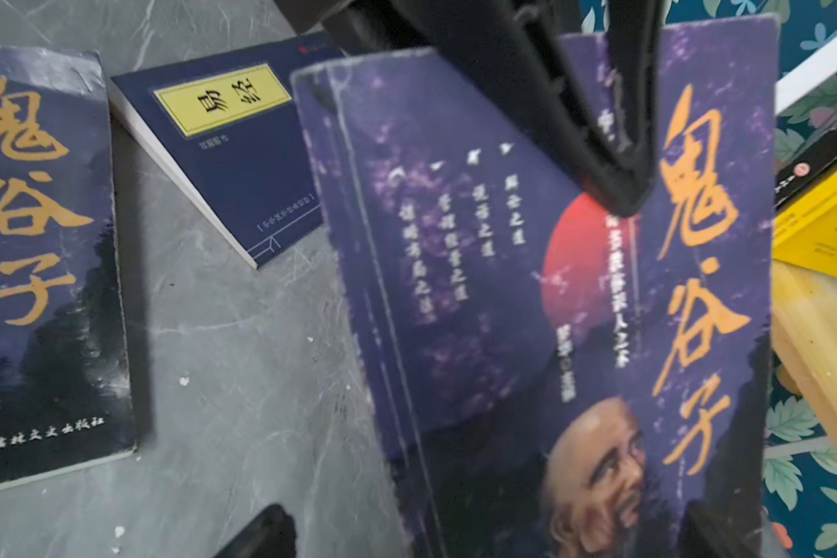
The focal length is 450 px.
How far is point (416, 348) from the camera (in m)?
0.093
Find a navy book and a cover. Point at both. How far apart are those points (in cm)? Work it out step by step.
Navy book: at (211, 117), depth ≈ 30.4 cm
Cover: at (561, 336), depth ≈ 11.2 cm
Difference across the image ≈ 23.2 cm
Depth difference = 30.4 - 11.2 = 19.2 cm
Total distance = sqrt(difference across the image^2 + depth difference^2) = sqrt(23.2^2 + 19.2^2) = 30.1 cm
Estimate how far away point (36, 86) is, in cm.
24.2
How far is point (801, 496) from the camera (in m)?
0.539
